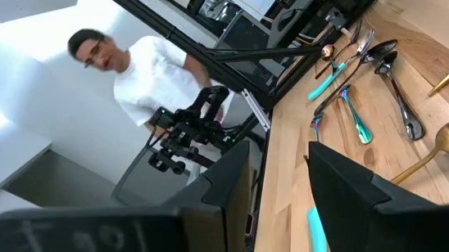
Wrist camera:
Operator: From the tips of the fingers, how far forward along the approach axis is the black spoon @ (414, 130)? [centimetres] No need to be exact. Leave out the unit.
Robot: 18
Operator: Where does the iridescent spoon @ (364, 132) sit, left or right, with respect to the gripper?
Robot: right
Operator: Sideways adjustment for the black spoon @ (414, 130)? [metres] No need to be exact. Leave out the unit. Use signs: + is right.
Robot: 0.17
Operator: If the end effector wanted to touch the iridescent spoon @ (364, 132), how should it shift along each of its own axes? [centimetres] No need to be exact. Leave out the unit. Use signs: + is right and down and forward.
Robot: 14, 11, 24
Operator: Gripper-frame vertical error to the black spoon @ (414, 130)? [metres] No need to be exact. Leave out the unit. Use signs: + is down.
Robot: 0.08
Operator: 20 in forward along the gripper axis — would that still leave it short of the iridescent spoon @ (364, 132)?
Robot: no
